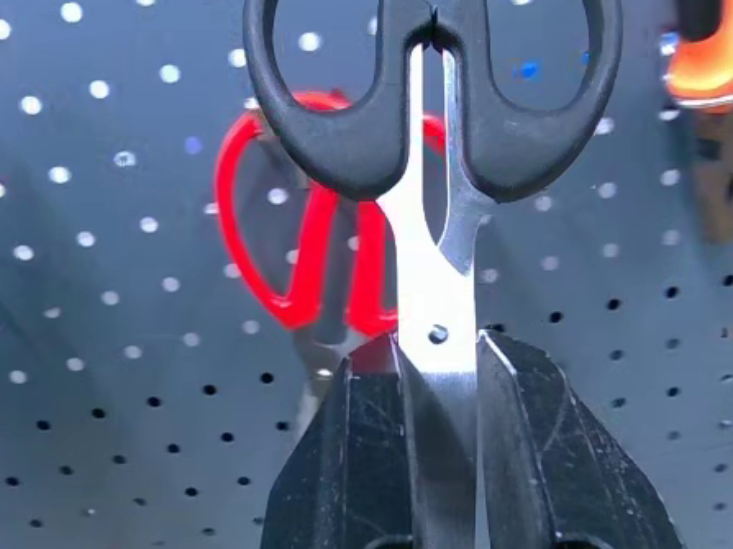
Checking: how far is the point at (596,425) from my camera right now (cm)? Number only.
7.4
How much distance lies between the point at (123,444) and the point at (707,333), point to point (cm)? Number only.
25.4
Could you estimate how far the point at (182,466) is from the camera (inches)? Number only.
11.2
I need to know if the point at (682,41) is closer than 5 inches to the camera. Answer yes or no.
No.
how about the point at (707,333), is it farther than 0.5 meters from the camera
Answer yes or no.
No.
